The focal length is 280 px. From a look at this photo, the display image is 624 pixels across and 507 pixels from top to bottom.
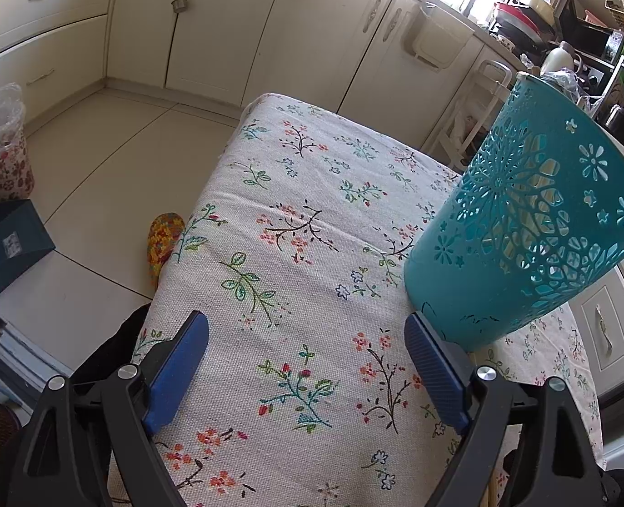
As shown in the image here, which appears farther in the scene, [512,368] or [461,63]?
[461,63]

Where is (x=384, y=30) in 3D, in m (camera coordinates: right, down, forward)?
(0.252, -0.747, 0.701)

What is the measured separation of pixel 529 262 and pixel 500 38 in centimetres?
131.2

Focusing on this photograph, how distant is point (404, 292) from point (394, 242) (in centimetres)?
4.6

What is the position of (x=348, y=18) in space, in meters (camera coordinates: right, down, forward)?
(0.129, -0.781, 0.687)

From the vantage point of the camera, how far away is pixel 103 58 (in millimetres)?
752

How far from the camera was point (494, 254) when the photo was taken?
0.404 feet

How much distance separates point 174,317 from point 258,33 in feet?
3.397

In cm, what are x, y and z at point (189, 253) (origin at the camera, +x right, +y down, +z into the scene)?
(-6.5, 0.0, 13.9)

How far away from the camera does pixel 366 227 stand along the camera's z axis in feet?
0.692

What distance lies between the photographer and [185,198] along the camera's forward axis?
2.339ft

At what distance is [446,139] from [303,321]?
0.988 m

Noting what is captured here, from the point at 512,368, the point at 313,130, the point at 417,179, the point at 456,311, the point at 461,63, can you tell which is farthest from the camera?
the point at 461,63

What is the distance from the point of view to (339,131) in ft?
0.974

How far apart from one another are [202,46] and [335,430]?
3.859 ft

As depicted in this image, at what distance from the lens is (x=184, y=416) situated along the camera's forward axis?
0.091 meters

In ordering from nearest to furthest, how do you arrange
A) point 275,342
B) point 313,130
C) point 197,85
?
point 275,342 → point 313,130 → point 197,85

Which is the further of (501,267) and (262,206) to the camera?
(262,206)

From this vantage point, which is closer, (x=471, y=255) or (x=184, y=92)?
(x=471, y=255)

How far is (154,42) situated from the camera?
75.0 centimetres

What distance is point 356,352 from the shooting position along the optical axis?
0.467 feet

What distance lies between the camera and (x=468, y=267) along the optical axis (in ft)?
0.457

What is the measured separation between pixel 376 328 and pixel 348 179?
0.138 metres
